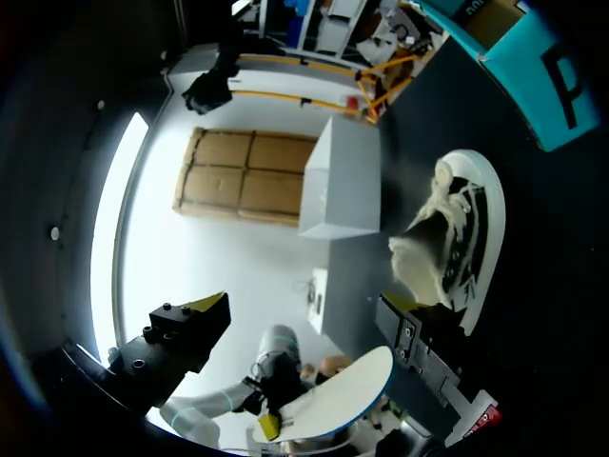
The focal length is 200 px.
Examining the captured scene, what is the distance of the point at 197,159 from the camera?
1.53 metres

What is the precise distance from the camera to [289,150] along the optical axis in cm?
163.2

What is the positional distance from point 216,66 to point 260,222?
4.481 ft

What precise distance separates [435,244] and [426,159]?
0.733 ft

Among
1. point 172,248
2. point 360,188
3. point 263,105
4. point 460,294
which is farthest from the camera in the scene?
point 263,105

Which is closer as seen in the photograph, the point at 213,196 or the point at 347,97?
the point at 213,196

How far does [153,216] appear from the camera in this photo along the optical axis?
1.49 meters

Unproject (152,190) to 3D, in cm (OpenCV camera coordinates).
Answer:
(-146.0, -33.6, 151.5)

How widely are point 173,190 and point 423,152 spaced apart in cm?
189.5

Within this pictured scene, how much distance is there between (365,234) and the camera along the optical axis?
1.734 feet

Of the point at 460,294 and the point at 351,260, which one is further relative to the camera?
the point at 351,260

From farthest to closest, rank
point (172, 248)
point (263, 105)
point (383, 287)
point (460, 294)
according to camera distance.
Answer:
point (263, 105) > point (172, 248) > point (383, 287) > point (460, 294)

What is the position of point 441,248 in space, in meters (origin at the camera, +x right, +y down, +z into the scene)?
(0.126, 0.020, 0.155)

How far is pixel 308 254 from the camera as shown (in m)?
1.66

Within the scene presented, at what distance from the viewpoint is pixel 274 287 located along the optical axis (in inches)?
62.34

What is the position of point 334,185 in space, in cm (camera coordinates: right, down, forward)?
(6.7, -9.2, 44.7)

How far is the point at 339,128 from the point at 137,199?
2.01 metres

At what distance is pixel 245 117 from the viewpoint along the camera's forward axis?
5.774 ft

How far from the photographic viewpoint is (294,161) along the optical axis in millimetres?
1619

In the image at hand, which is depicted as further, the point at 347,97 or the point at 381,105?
the point at 347,97

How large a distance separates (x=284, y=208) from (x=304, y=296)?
2.445ft

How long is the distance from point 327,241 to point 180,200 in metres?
1.30

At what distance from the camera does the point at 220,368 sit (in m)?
1.38
